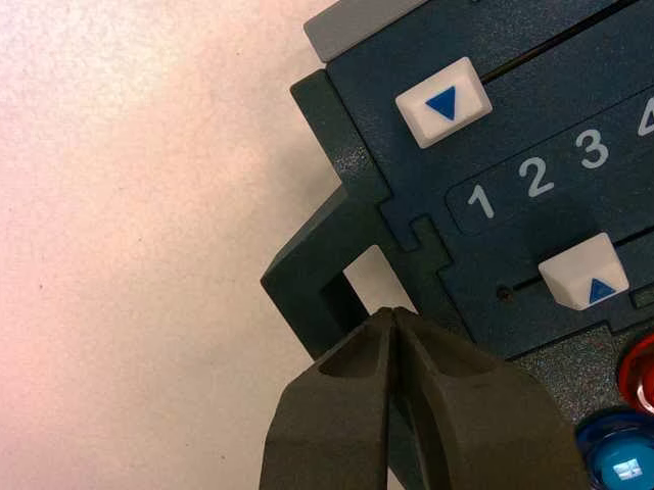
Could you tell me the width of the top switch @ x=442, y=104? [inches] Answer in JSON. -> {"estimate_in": 0.7}
